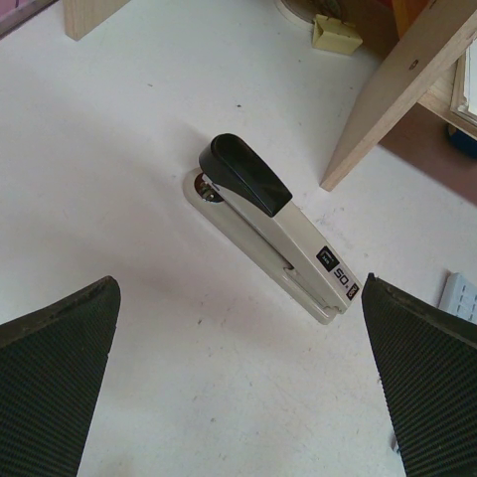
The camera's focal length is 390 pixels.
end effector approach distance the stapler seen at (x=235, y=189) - 0.107 m
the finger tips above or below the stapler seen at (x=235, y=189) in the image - below
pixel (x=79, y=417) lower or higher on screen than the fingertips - lower
